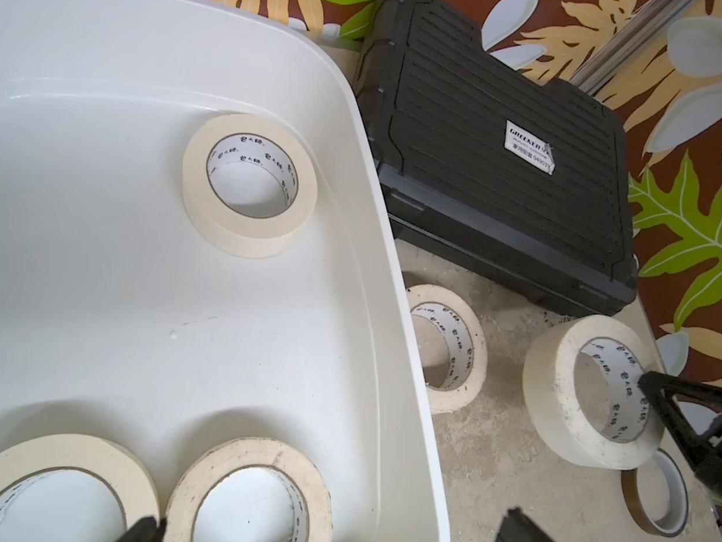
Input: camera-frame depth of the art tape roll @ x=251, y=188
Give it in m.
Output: Its depth is about 0.380 m.
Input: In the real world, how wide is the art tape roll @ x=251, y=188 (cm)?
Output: Approximately 11.5 cm.
